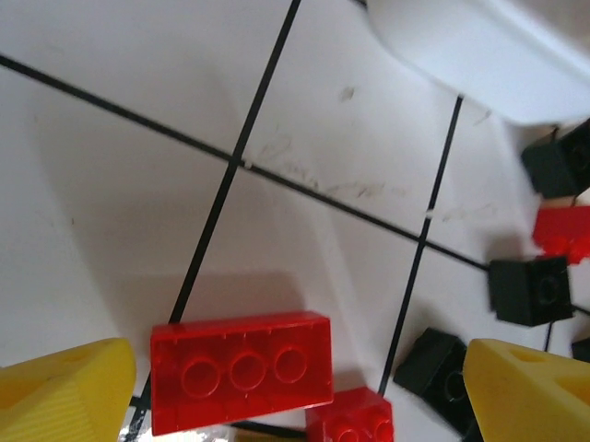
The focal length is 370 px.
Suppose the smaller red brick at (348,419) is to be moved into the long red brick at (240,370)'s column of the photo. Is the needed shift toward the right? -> no
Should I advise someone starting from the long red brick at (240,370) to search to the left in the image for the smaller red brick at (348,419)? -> no
